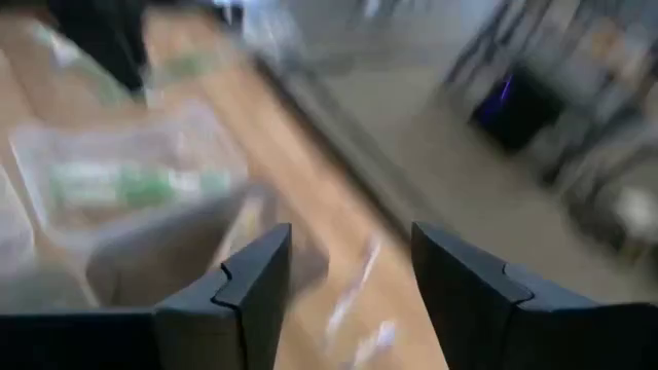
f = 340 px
Prompt: How far off is the loose wrapped toothbrush at column 354, row 293 from whoever took this picture (inches)? A rough figure will do. Spell it out.
Response: seventeen inches

Prompt: In the wrist-mounted camera's picture, how far above or below the tool's aim does the loose wrapped toothbrush at column 354, row 293 appear (inches)? A rough figure will do. Spell it out.
Response: down by nine inches

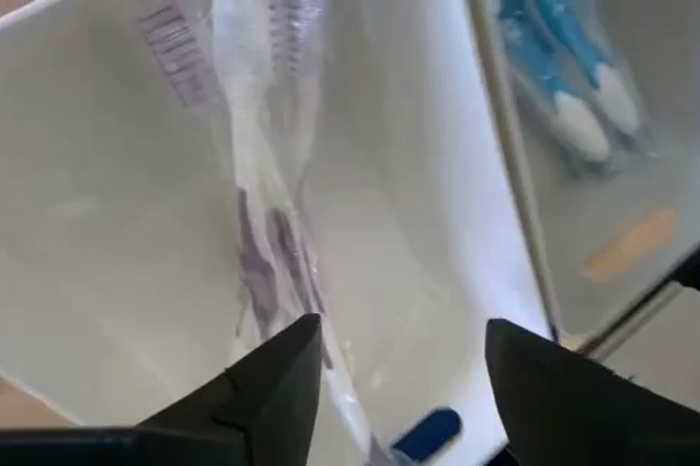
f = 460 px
Prompt: How far off is the wrapped toothbrush at column 279, row 239 from whoever took this picture (inches)? A rough figure will do. Spell it out.
Response: seven inches

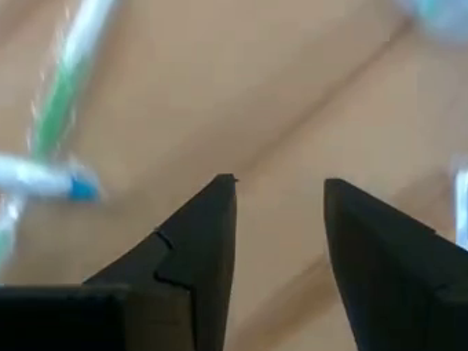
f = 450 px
Prompt: How far off is the green-accented toothbrush at column 65, row 65 from whoever took this picture (inches)? A rough figure will do. Spell it out.
Response: nine inches

